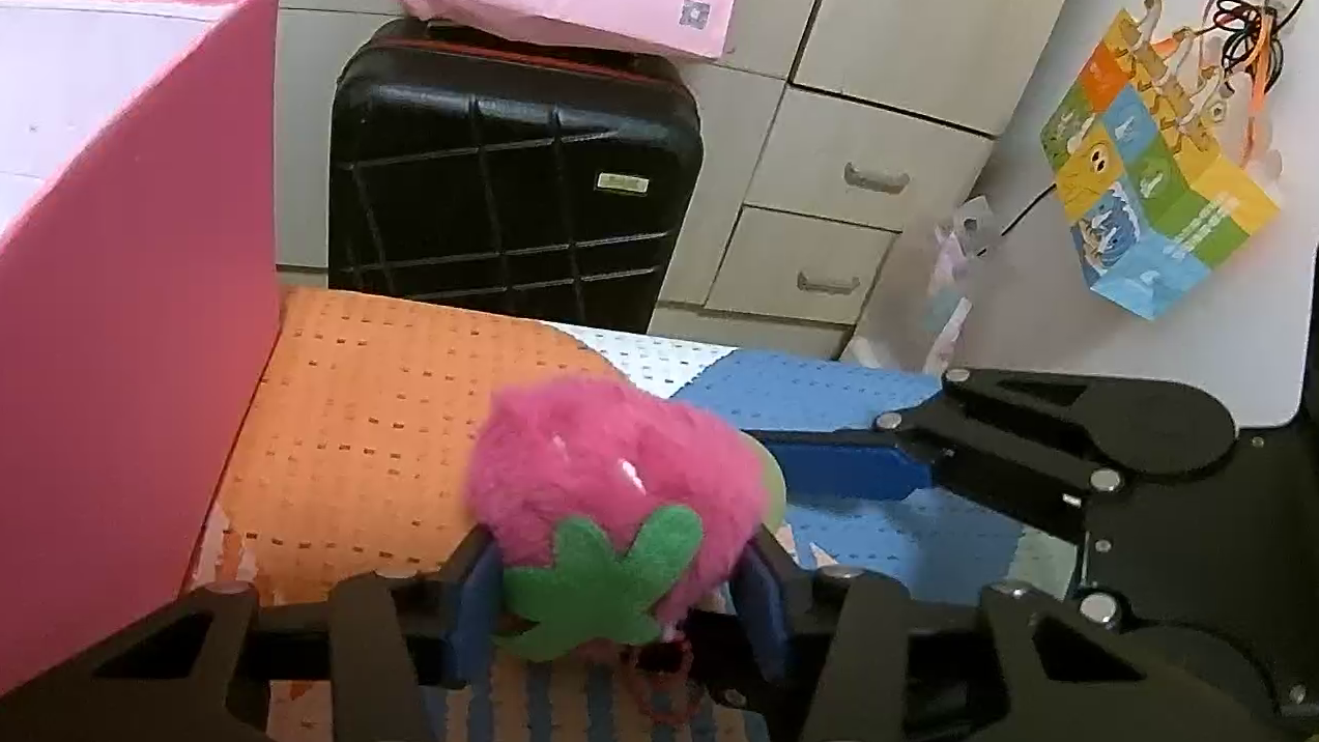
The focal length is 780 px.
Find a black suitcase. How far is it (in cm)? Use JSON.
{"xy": [511, 175], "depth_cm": 69.1}
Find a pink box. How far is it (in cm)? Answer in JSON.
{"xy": [86, 382], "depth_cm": 9.5}
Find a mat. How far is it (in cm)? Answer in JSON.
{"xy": [366, 434], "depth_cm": 20.1}
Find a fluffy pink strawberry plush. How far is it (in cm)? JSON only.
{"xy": [614, 486], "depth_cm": 13.1}
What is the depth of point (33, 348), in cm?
7.8
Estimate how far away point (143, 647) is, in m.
0.072
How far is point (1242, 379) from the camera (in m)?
0.545
